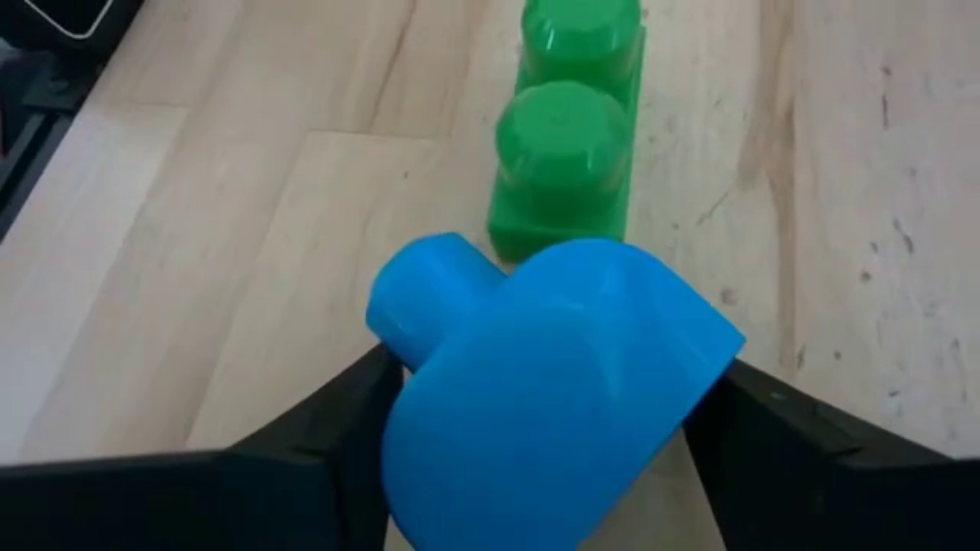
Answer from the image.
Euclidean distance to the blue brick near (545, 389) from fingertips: 4.3 cm
